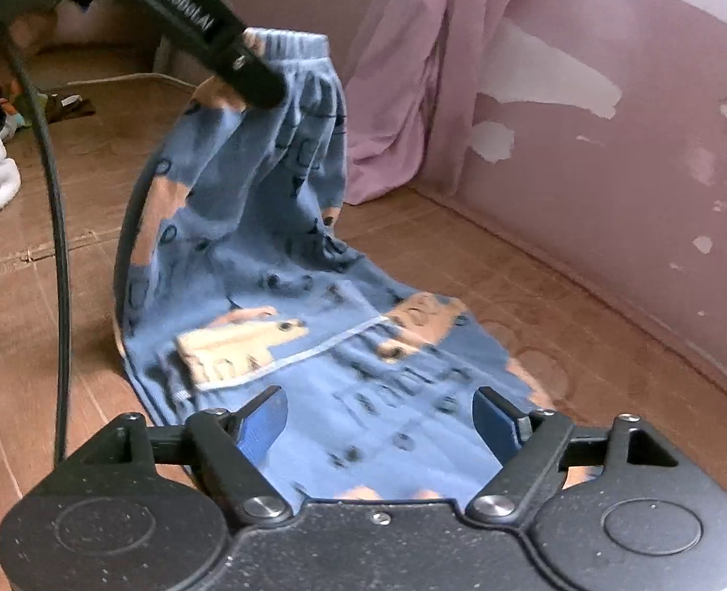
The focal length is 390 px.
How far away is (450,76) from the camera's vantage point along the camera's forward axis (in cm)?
50.5

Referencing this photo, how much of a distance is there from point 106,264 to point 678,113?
2.195ft

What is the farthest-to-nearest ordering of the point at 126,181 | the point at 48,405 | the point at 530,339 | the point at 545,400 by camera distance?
1. the point at 126,181
2. the point at 530,339
3. the point at 545,400
4. the point at 48,405

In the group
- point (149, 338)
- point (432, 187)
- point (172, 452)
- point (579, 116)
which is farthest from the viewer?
point (432, 187)

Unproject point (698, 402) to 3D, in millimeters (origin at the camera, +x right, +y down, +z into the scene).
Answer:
(382, 119, 322)

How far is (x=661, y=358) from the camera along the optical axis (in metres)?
0.375

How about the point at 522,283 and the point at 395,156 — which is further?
the point at 395,156

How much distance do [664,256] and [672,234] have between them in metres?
0.033

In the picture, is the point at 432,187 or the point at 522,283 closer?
the point at 522,283

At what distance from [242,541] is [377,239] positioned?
0.384m

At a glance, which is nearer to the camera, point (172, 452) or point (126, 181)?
point (172, 452)

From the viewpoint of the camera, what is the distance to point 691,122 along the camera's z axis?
0.356 meters

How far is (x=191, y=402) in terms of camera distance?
19.3 centimetres

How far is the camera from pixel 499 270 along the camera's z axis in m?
0.435

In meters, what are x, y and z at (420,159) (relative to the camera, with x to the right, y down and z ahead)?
(0.081, -0.198, 0.555)

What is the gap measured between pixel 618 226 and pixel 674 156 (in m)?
0.136

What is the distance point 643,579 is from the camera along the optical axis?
34mm

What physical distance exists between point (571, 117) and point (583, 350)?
1.142ft

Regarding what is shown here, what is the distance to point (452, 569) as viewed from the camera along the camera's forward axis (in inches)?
1.75

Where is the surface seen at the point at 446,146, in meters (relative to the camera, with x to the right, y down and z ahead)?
(0.123, -0.226, 0.564)

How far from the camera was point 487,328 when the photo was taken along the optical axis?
332 mm

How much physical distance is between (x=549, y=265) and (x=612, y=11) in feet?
1.317

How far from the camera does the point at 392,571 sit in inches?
1.77
